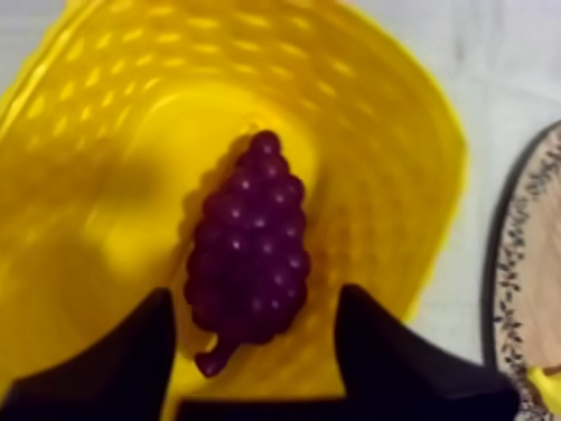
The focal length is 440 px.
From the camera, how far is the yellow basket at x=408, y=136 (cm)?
21.2 cm
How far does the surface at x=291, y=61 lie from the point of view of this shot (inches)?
9.2 in
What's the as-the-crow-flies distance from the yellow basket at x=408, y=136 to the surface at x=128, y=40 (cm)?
15.5 cm
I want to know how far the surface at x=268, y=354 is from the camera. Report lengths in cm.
24.0 cm
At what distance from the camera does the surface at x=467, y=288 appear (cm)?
29.4 cm
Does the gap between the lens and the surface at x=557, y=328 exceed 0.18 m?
Yes
